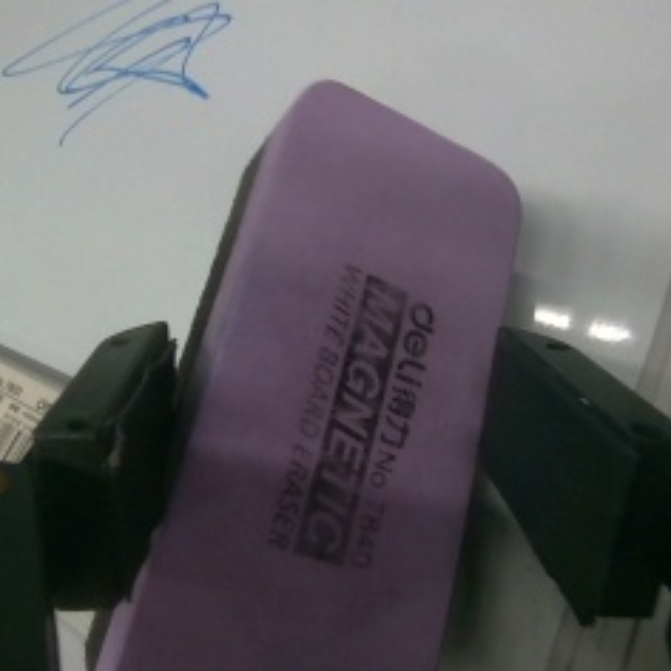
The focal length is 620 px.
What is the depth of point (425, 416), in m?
0.093
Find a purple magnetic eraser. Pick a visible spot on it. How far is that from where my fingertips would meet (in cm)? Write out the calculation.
Where the fingertips would meet: at (318, 376), depth ~ 11.2 cm
Purple magnetic eraser: at (297, 581), depth ~ 8.4 cm
Ahead = object depth - fingertip depth = 8.4 - 11.2 = -2.8 cm
Right of the fingertips ~ -0.5 cm
Down from the fingertips ~ 2.6 cm
Straight-line distance = sqrt(ahead**2 + right**2 + down**2) = sqrt((-2.8)**2 + (-0.5)**2 + 2.6**2) = 3.9 cm
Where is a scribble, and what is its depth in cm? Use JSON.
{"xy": [143, 49], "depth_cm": 23.7}
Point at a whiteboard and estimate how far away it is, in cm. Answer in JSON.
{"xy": [7, 183], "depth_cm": 24.3}
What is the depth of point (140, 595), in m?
0.080
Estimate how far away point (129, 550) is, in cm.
7.4
